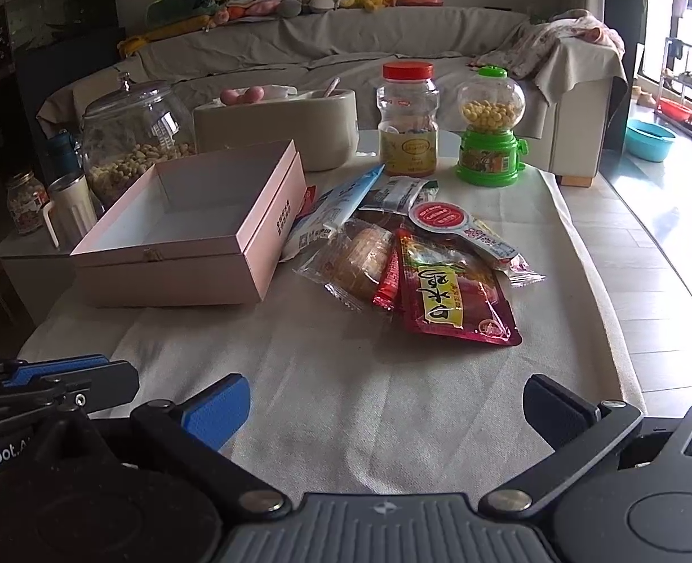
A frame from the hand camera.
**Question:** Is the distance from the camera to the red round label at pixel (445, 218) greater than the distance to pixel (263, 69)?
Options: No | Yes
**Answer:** No

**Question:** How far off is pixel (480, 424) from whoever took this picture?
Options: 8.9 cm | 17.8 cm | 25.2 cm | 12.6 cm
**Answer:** 25.2 cm

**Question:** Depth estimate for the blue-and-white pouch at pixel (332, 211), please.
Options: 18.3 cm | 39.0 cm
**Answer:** 39.0 cm

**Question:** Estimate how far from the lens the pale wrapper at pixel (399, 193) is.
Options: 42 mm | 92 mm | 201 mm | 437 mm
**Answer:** 437 mm

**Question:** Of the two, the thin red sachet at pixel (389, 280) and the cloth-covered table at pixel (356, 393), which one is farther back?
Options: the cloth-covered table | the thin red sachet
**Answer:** the thin red sachet

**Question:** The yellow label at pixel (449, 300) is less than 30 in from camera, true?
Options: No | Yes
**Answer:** Yes

